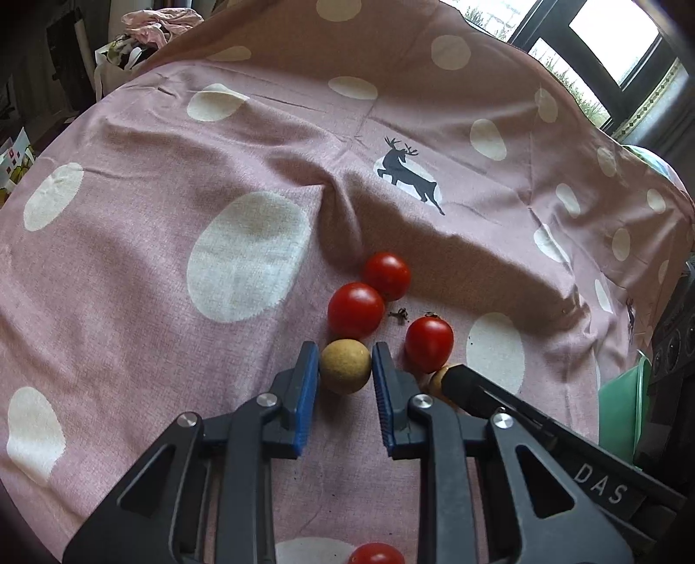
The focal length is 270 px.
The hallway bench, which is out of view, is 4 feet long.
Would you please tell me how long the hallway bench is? The hallway bench is 4 feet long.
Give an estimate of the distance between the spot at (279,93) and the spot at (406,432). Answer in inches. approx 12.2 inches
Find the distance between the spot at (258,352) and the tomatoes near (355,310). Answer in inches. I'd say 2.0 inches.
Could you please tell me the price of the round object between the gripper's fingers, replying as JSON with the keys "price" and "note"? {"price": null, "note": "The price can't be told from the photo."}
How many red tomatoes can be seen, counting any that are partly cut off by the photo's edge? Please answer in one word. Four
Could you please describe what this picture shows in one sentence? A two-fingered gripper is positioned around a small, round, yellowish-brown object on a pink cloth with white spots, with some red tomatoes nearby and a window in the background.
